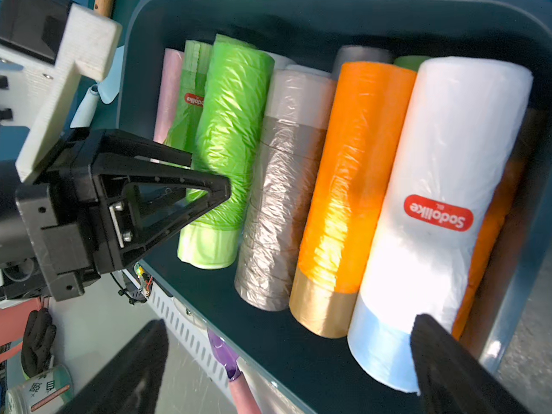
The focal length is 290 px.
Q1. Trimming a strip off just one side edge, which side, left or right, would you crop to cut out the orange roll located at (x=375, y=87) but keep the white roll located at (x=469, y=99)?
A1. left

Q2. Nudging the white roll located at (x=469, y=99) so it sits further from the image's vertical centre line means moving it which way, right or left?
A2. right

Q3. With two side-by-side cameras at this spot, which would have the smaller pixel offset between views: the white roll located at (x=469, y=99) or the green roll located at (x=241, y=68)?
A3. the green roll

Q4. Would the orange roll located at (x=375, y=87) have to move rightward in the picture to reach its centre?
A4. no

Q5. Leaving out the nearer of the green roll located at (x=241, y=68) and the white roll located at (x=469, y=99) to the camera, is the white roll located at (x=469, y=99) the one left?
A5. no

